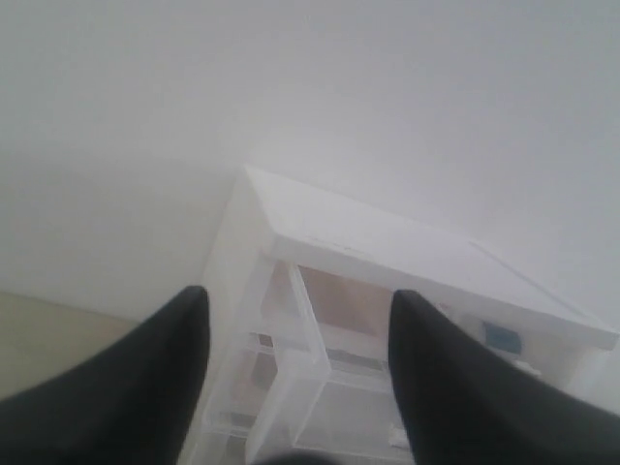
Which has more distance from the camera: point 131,205 or point 70,385?
[A] point 131,205 [B] point 70,385
A
Say the depth of point 516,125.
[A] 3.326 m [B] 0.600 m [C] 1.880 m [D] 1.062 m
B
Next: point 247,119 or point 602,335, which is closer to the camera?
[A] point 247,119 [B] point 602,335
B
what depth is point 572,333 at
[A] 0.425 m [B] 0.195 m [C] 0.924 m
A
How far off is point 229,227 from whoever took this picture?
[A] 0.528 m [B] 1.081 m
A
